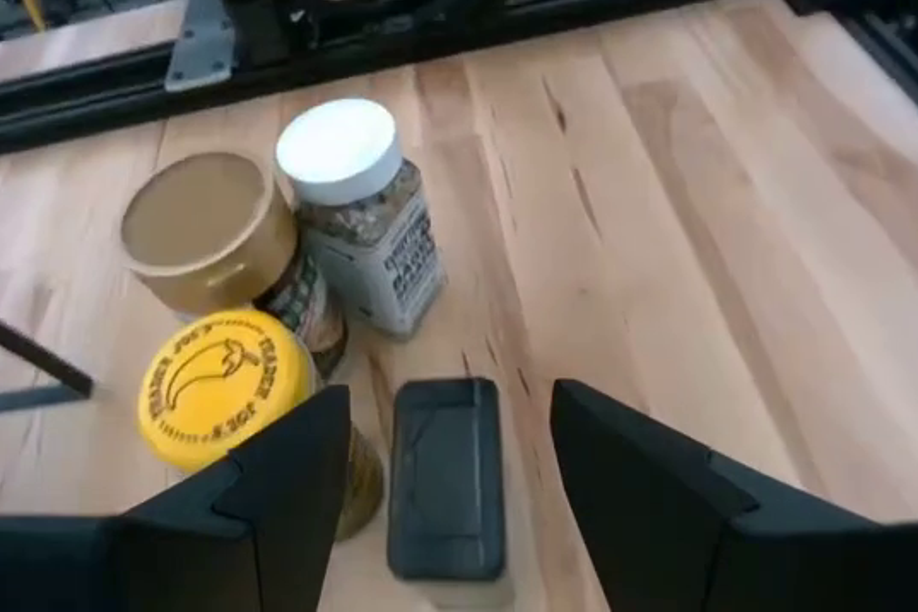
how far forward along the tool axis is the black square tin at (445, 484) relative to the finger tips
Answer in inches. Ignoring sideways offset, the black square tin at (445, 484) is ahead of the fingertips along the tool axis by 1.2 inches.
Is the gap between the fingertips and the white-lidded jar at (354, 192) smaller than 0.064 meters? nope
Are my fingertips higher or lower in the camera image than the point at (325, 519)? In the camera image, the fingertips appear higher than the point at (325, 519).
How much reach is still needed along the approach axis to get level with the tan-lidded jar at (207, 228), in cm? To be level with the tan-lidded jar at (207, 228), the gripper must still advance 8.8 centimeters.
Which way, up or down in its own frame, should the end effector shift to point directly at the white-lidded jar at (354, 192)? For pointing at the white-lidded jar at (354, 192), the required vertical shift in the gripper frame is up.
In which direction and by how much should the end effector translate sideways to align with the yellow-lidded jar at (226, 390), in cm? Compared with the fingertips, the yellow-lidded jar at (226, 390) sits off to the side by 5.9 centimeters to the left.
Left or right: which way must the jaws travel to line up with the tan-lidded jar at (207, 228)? Aligning the TCP with the tan-lidded jar at (207, 228) requires a shift to the left.
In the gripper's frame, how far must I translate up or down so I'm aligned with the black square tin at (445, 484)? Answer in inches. In gripper coordinates, the vertical correction needed to align with the black square tin at (445, 484) is 1.6 inches down.
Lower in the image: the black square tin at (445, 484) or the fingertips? In the image, the black square tin at (445, 484) appears lower than the fingertips.
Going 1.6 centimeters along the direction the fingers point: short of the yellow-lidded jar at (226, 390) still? yep
